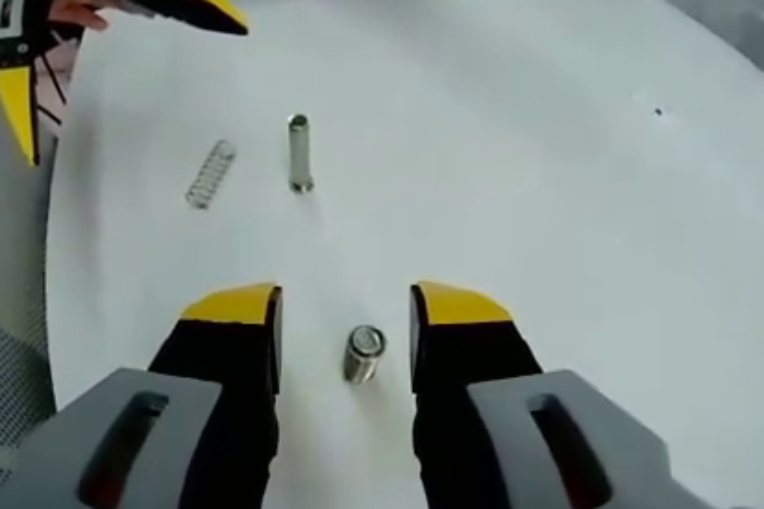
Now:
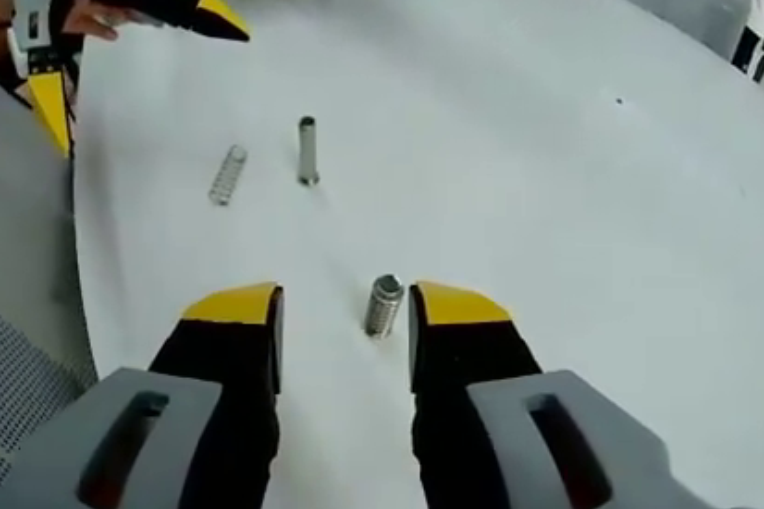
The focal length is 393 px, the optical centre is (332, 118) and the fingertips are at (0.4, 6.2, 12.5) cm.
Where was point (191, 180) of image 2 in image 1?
[173, 177]
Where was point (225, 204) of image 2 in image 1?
[204, 207]
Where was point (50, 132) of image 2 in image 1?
[12, 130]
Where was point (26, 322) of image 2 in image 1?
[3, 313]
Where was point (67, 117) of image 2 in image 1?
[35, 114]
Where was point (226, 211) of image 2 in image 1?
[205, 214]
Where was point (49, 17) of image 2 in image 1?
[23, 5]
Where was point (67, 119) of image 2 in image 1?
[35, 116]
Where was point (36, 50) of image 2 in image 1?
[5, 41]
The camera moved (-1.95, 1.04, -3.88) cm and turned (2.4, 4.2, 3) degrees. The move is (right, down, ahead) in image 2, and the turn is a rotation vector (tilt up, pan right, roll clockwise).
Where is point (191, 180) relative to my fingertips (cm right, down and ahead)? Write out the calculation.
In image 1: (173, 177)
Lens distortion: small
Corrected for the turn = (173, 177) rotated by (-2.4, -4.2, -3) degrees = (141, 206)
Shift in x = 141 − 191 = -50 px
Pixels from centre = 141 − 332 = -191 px
Depth = (focal length × move right − pixels from centre × move ahead) / shift = (393 × (-1.95) − (-191) × (-3.88)) / (-50) = (-766.35 − 741.08) / (-50) = -1507.43 / (-50) = 30.1 cm
Right of the camera ≈ -11.5 cm
Down from the camera ≈ 5.0 cm
From the fingertips = (right, down, depth) − fingertips = (-11.5, 5.0, 30.1) − (0.4, 6.2, 12.5) = (-11.9, -1.2, 17.6) cm
Is that point where the fingertips would close? no
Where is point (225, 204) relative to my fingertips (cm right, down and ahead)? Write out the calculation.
In image 1: (204, 207)
Lens distortion: small
Corrected for the turn = (204, 207) rotated by (-2.4, -4.2, -3) degrees = (175, 235)
Shift in x = 175 − 225 = -50 px
Pixels from centre = 175 − 332 = -157 px
Depth = (focal length × move right − pixels from centre × move ahead) / shift = (393 × (-1.95) − (-157) × (-3.88)) / (-50) = (-766.35 − 609.16) / (-50) = -1375.51 / (-50) = 27.5 cm
Right of the camera ≈ -7.8 cm
Down from the camera ≈ 6.4 cm
From the fingertips = (right, down, depth) − fingertips = (-7.8, 6.4, 27.5) − (0.4, 6.2, 12.5) = (-8.2, 0.2, 15.0) cm
Is that point where the fingertips would close? no
